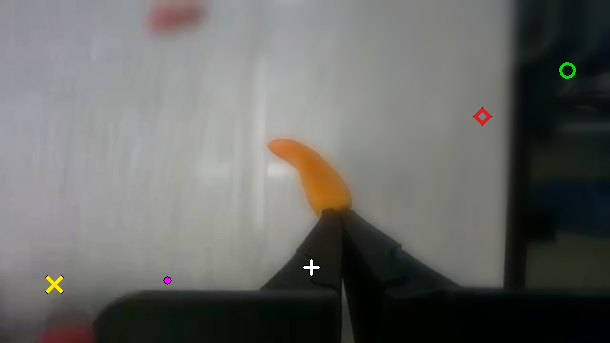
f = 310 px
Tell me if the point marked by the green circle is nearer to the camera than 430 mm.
yes
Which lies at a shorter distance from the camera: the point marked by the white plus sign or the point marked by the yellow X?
The point marked by the white plus sign is closer.
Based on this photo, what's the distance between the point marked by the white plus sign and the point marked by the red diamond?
Around 254 mm, point to point.
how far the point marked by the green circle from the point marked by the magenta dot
They're about 391 mm apart.
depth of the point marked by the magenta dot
About 291 mm from the camera.
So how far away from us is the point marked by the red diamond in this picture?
About 260 mm from the camera.
